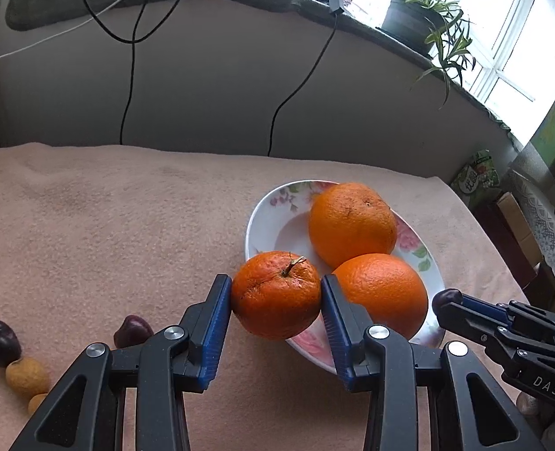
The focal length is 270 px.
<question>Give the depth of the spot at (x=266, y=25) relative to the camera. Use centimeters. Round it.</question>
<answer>It's about 29 centimeters away.</answer>
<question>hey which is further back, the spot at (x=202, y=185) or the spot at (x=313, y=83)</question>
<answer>the spot at (x=313, y=83)</answer>
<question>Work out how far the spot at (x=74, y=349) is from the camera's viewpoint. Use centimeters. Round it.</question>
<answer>About 11 centimeters from the camera.</answer>
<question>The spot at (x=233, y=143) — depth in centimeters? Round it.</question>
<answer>42 centimeters from the camera.</answer>
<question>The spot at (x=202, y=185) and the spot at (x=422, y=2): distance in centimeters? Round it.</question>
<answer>They're about 52 centimeters apart.</answer>
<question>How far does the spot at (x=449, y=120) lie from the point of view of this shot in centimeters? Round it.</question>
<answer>About 54 centimeters.</answer>
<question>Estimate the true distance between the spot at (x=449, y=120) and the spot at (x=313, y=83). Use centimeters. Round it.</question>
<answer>Somewhere around 41 centimeters.</answer>
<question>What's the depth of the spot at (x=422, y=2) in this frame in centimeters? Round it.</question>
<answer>About 32 centimeters.</answer>
